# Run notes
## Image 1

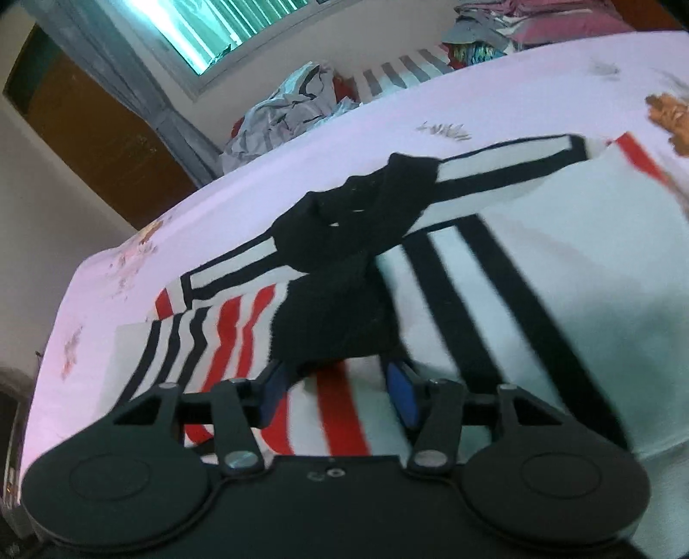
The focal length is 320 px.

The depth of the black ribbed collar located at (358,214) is 25.1 cm.
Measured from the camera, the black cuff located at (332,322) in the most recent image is 18.7 cm away.
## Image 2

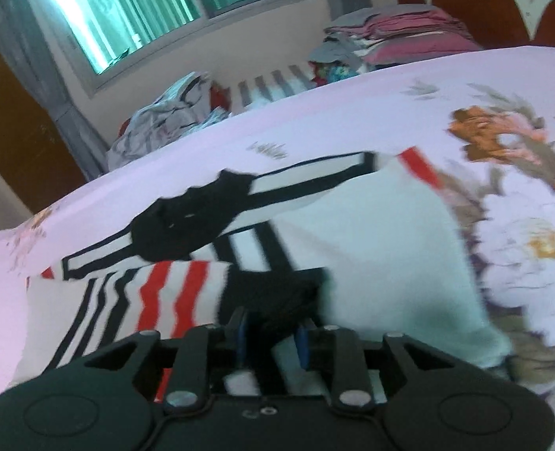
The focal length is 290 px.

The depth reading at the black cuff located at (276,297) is 17.9 cm.
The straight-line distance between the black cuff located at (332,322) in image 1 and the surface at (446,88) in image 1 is 31.7 cm.
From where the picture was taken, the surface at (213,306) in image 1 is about 28.1 cm away.
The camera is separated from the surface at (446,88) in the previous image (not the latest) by 30.7 cm.
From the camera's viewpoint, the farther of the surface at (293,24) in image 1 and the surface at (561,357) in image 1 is the surface at (293,24) in image 1.
